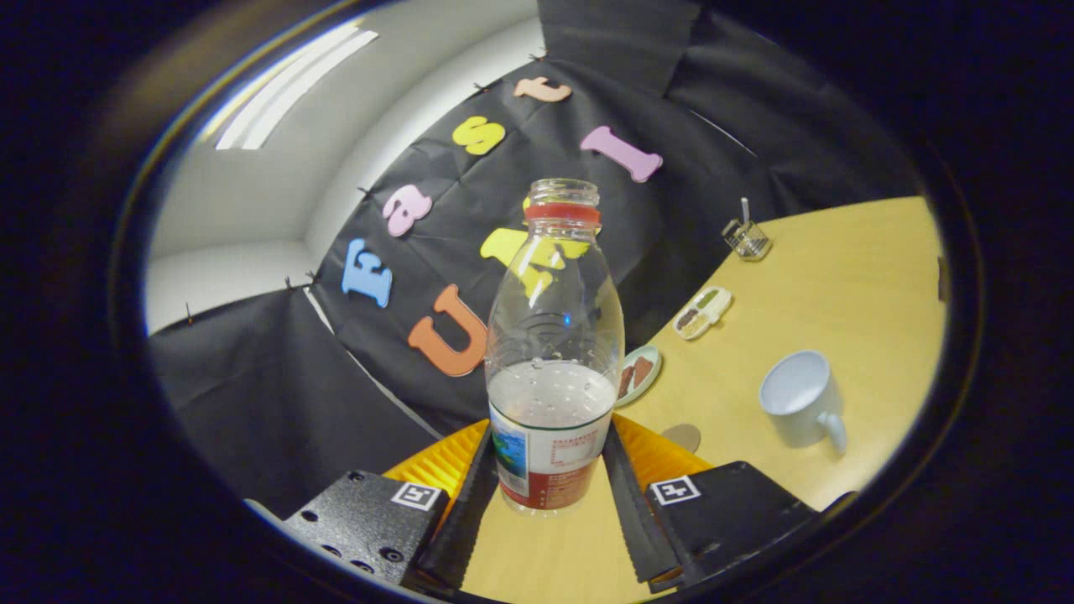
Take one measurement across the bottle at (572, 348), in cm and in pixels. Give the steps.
Real size ~ 5.3 cm
Edges: (487, 341), (623, 353)
Size in pixels = sqrt((623 - 487)**2 + (353 - 341)**2) = 137 px
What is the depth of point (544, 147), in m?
0.86
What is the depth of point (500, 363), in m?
0.10
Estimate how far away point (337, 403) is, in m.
0.77
